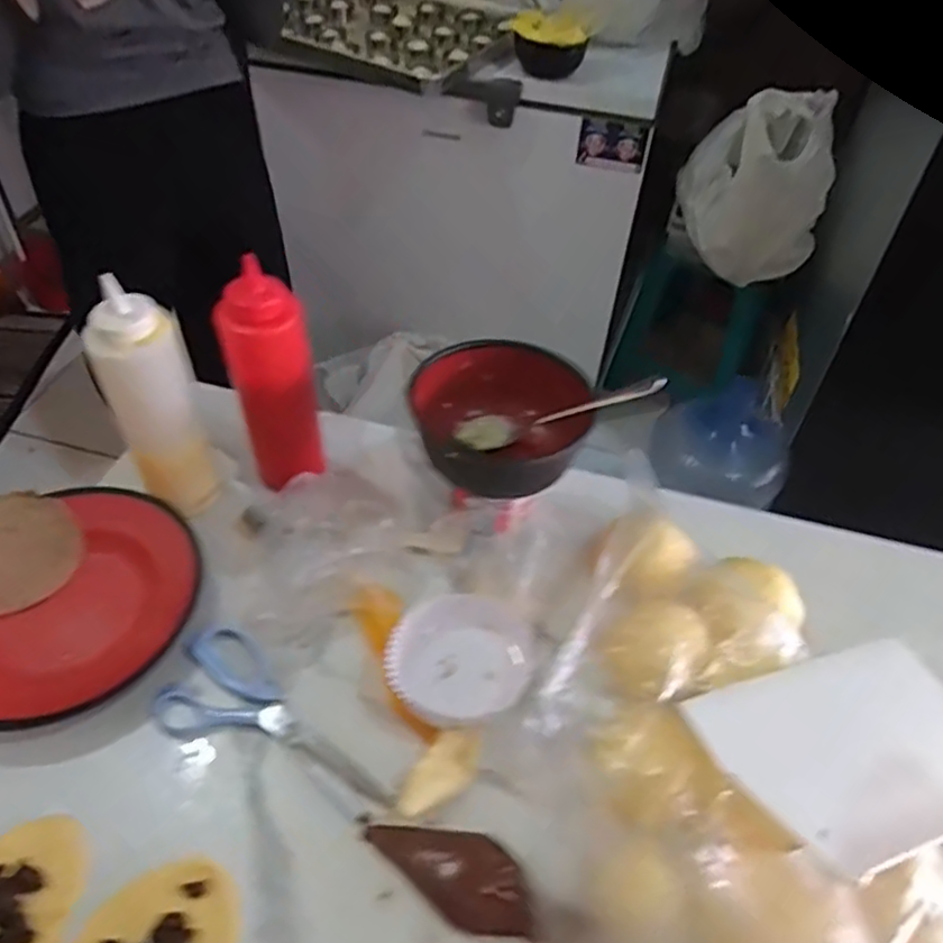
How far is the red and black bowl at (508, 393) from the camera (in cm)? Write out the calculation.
Edges: (412, 417), (595, 417)
Actual size across the line of sight: about 14.9 cm
Apparent size = 595 - 412 = 183 px
Focal length: about 750 px
Distance from the camera = focal length * actual size / apparent size = 750 * 14.9 / 183 = 61.1 cm
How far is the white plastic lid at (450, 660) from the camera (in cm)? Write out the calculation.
Edges: (383, 660), (535, 661)
Actual size across the line of sight: about 11.2 cm
Apparent size = sqrt((535 - 383)^2 + (661 - 660)^2) = 152 px
Distance from the camera = focal length * actual size / apparent size = 750 * 11.2 / 152 = 55.3 cm
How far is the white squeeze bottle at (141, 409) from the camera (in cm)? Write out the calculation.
Edges: (110, 274), (190, 517)
Actual size across the line of sight: about 20.6 cm
Apparent size = sqrt((190 - 110)^2 + (517 - 274)^2) = 256 px
Distance from the camera = focal length * actual size / apparent size = 750 * 20.6 / 256 = 60.4 cm
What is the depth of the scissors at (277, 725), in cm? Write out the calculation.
Edges: (152, 713), (394, 797)
Actual size across the line of sight: about 18.2 cm
Apparent size = sqrt((394 - 152)^2 + (797 - 713)^2) = 256 px
Distance from the camera = focal length * actual size / apparent size = 750 * 18.2 / 256 = 53.3 cm
